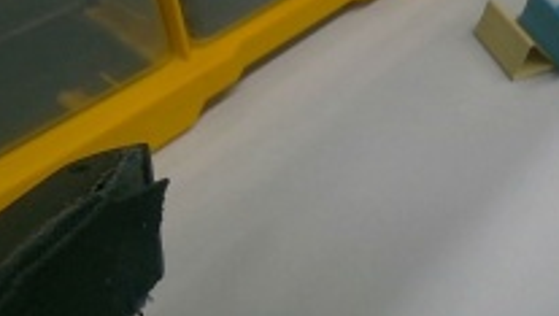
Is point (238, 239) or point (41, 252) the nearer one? Point (41, 252)
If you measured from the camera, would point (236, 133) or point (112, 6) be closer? Point (112, 6)
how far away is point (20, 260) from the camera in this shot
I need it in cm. ~7 cm
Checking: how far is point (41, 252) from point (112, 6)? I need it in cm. ~16 cm
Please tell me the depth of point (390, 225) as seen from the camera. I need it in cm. ~21 cm
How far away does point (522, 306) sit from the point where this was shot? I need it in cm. ~19 cm
